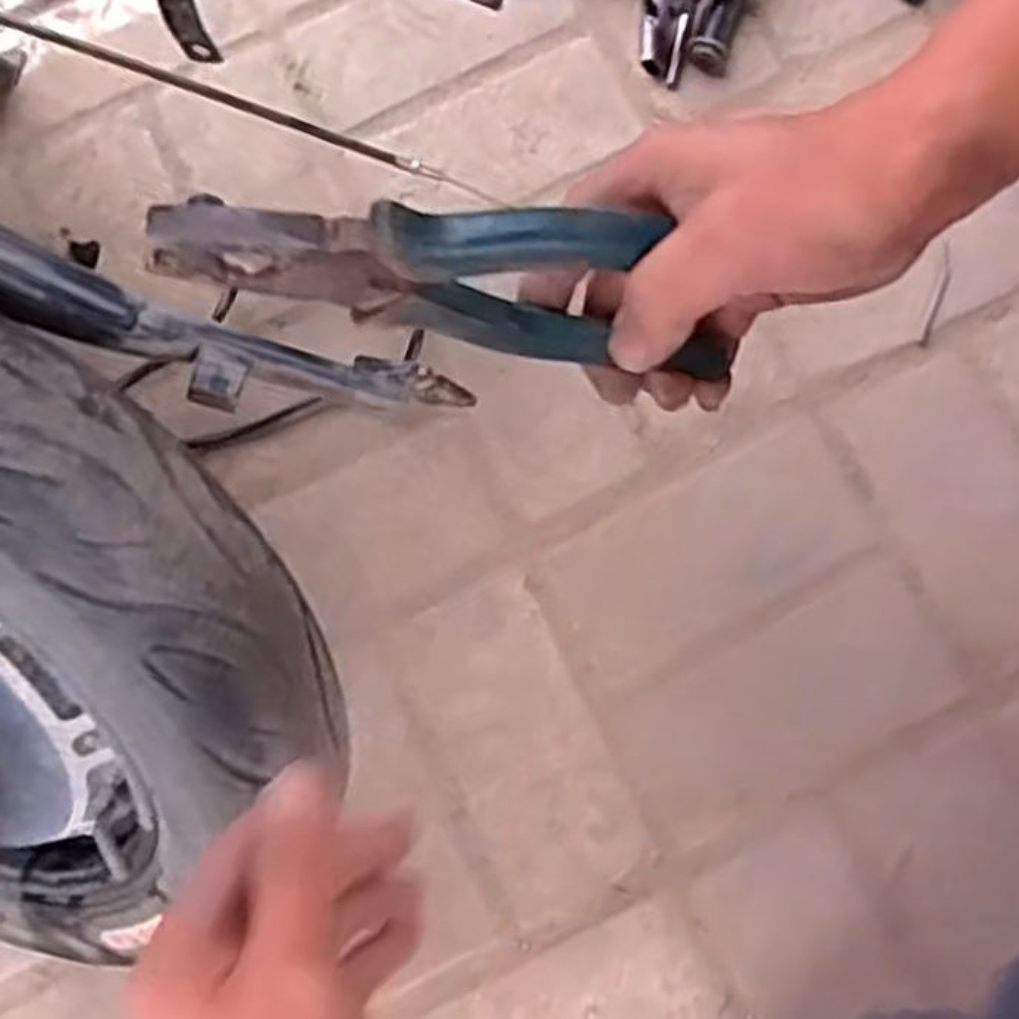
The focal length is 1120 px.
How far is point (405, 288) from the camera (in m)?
0.33
